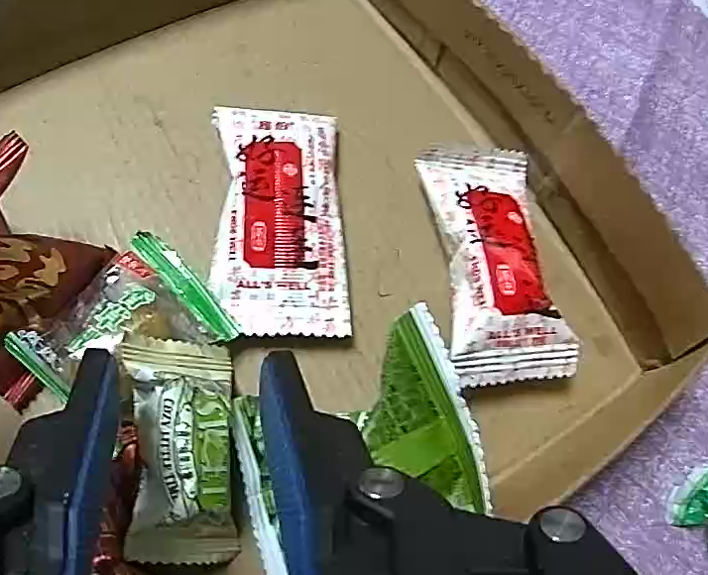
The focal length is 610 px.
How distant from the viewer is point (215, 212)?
17.5 centimetres

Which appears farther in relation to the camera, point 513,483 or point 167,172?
point 167,172

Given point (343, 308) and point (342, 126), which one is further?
point (342, 126)

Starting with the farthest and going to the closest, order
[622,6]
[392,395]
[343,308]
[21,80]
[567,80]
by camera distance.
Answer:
1. [622,6]
2. [567,80]
3. [21,80]
4. [343,308]
5. [392,395]

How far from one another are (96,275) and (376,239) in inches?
3.15

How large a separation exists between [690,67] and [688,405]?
148mm

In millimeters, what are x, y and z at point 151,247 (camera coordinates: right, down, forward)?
(-53, -10, 154)

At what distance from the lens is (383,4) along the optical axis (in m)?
0.215

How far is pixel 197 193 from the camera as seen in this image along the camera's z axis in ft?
0.582

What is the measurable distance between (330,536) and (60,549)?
0.035 metres

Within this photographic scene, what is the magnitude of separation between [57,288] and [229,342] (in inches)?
1.86

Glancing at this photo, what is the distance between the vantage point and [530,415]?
0.164 metres

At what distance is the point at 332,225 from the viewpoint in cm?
17.1

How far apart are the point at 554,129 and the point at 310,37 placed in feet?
0.316

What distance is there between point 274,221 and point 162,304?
3.8 cm

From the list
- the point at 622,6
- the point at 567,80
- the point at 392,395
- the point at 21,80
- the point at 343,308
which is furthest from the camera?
the point at 622,6

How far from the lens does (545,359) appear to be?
0.158 metres

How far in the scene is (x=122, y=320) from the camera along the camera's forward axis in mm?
139

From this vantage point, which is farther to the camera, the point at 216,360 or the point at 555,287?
the point at 555,287

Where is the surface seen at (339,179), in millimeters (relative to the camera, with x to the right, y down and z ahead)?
(-4, -33, 186)

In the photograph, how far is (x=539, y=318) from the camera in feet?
0.505

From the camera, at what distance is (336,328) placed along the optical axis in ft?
0.525

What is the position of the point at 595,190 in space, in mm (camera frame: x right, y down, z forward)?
(72, -25, 167)
